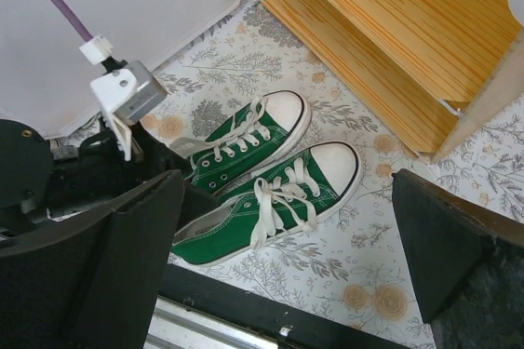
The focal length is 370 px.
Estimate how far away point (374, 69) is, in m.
0.534
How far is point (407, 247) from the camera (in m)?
0.131
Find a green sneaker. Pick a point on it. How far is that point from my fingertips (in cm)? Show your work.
Where the fingertips would meet: pixel (286, 179), depth: about 14.9 cm
Green sneaker: pixel (304, 189), depth: about 44.7 cm
Ahead = object depth - fingertip depth = 44.7 - 14.9 = 29.8 cm
Right of the fingertips: about 2.1 cm
Down from the fingertips: about 5.0 cm
Total distance = sqrt(ahead^2 + right^2 + down^2) = sqrt(29.8^2 + 2.1^2 + 5.0^2) = 30.3 cm
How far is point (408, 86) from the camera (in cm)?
51.5
